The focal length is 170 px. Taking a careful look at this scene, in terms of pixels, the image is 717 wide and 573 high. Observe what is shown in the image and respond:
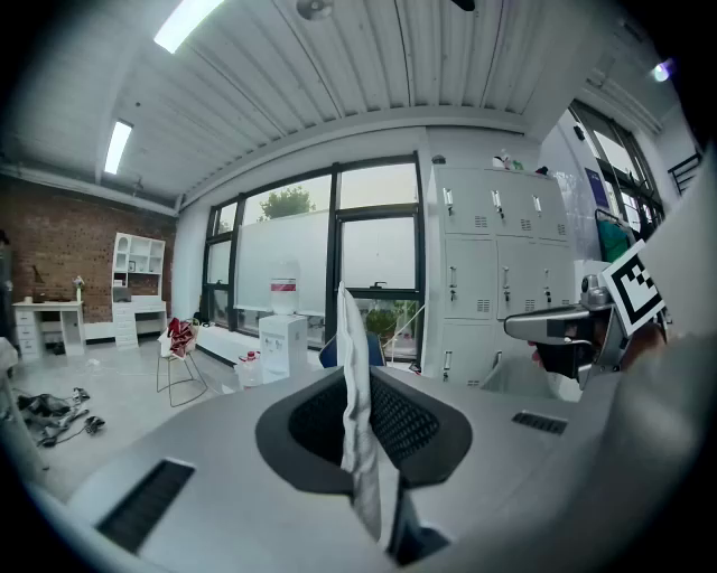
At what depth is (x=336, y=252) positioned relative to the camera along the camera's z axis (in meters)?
1.832

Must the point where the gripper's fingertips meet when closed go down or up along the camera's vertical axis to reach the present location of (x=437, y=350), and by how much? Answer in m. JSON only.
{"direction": "down", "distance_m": 0.340}

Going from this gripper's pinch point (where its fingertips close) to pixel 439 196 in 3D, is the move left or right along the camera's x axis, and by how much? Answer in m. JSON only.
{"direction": "right", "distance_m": 0.478}

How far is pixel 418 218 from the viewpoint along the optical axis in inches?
63.14

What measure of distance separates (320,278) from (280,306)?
0.689 meters

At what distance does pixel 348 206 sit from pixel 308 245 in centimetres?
67.1

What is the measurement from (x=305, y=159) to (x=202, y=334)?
3065mm

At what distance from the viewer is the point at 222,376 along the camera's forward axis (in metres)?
1.641

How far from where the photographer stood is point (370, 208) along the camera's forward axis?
1.743 meters

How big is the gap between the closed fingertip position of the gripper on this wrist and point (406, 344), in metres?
1.776

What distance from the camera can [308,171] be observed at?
204.8 cm

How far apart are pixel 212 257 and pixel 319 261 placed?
2.296 m

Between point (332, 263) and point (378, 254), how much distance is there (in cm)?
49.7

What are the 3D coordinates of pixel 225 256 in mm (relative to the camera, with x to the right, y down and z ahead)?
(-2197, -408, 2415)

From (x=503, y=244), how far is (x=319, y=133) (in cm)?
203.6

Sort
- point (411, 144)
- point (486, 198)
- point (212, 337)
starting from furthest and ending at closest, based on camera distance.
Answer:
1. point (212, 337)
2. point (411, 144)
3. point (486, 198)

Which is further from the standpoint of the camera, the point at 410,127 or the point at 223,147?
the point at 223,147

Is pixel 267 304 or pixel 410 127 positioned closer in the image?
pixel 410 127

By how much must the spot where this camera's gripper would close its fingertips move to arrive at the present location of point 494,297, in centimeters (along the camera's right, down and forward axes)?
(74.6, 3.4, 67.1)

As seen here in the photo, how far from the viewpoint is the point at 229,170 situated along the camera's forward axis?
192.6 centimetres

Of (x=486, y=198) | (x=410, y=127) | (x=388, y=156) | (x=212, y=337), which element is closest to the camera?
(x=486, y=198)

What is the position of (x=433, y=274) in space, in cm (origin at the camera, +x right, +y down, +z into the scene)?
(52.9, -4.5, 112.5)

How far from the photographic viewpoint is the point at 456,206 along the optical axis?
2.798 feet

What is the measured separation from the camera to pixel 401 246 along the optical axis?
1683mm

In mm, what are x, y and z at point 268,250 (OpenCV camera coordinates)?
(-1228, -431, 2177)

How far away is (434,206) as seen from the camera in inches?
39.75

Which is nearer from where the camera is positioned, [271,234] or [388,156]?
[388,156]
